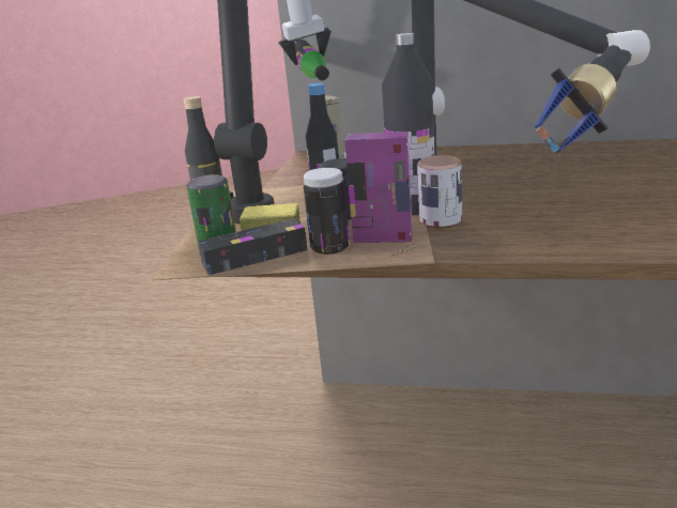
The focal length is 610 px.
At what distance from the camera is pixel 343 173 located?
3.507 ft

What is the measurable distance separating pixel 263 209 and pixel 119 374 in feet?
4.17

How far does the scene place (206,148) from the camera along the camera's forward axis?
1.10 metres

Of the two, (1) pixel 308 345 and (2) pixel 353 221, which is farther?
(1) pixel 308 345

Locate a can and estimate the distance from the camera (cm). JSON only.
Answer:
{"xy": [440, 190], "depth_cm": 100.4}

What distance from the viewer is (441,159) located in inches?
40.27

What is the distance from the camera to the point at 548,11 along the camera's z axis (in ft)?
3.46

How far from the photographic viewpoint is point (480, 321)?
1.74m

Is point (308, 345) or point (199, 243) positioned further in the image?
point (308, 345)

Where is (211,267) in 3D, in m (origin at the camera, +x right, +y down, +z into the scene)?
(-0.196, 0.021, 0.942)

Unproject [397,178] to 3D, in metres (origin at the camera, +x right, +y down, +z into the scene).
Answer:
(0.093, -0.120, 0.951)

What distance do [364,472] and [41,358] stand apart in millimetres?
1325

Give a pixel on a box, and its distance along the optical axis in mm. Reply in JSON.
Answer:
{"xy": [252, 246], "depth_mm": 957}

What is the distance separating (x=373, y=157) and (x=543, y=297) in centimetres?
93.5

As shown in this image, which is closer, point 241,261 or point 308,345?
point 241,261

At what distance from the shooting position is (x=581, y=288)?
64.57 inches

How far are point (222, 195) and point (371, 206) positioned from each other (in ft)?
0.79

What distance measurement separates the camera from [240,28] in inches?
41.01

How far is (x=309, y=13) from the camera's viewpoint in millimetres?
1309
